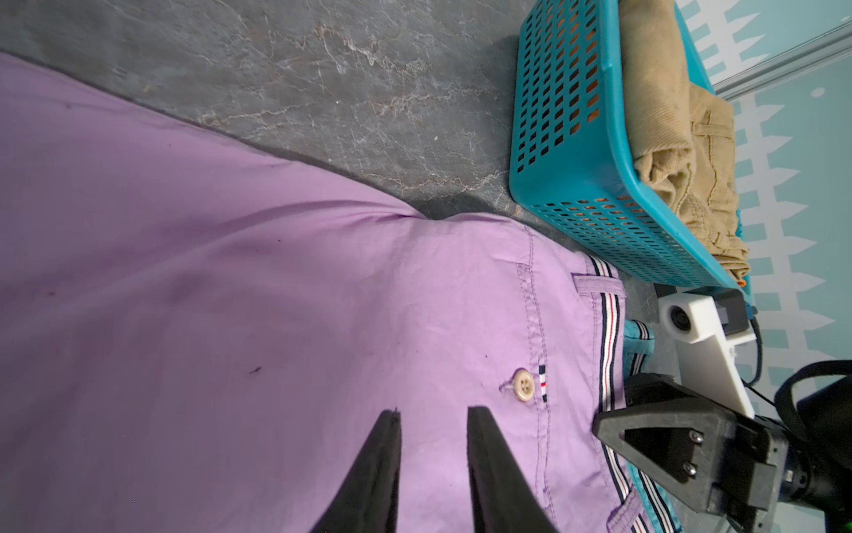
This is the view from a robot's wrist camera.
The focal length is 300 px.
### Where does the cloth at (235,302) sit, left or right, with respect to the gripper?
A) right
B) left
B

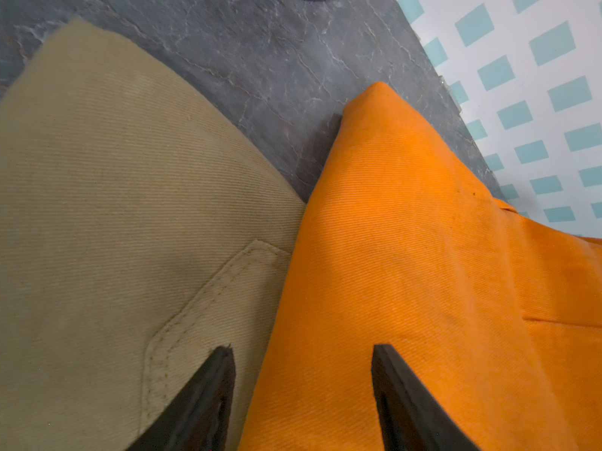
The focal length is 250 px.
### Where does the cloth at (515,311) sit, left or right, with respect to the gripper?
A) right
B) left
A

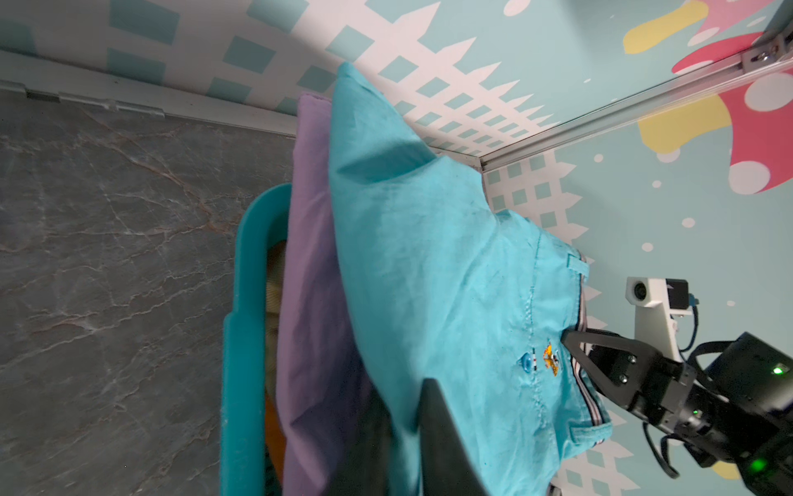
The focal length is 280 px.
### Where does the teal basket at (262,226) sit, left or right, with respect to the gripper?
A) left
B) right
A

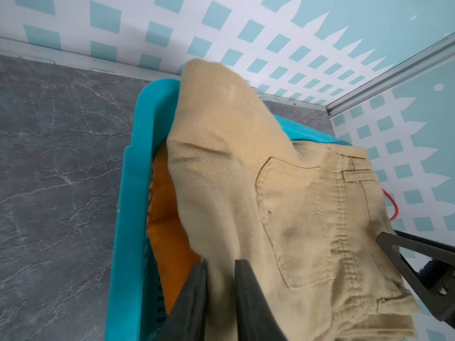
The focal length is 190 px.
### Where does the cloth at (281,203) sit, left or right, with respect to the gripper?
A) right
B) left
A

